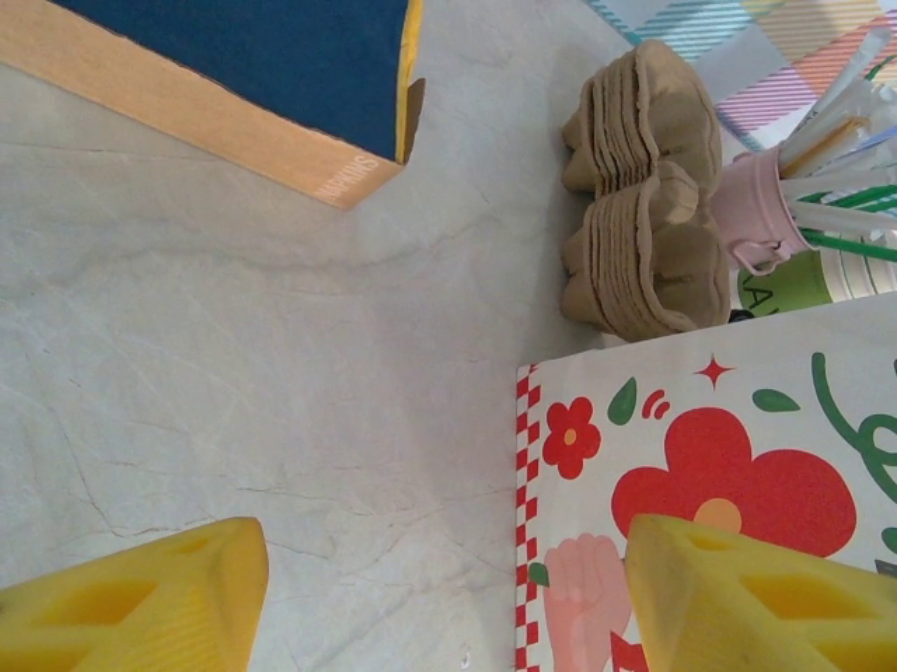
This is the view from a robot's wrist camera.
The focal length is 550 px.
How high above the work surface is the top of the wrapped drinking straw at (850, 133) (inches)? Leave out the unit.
7.0

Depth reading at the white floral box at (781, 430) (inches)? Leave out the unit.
9.0

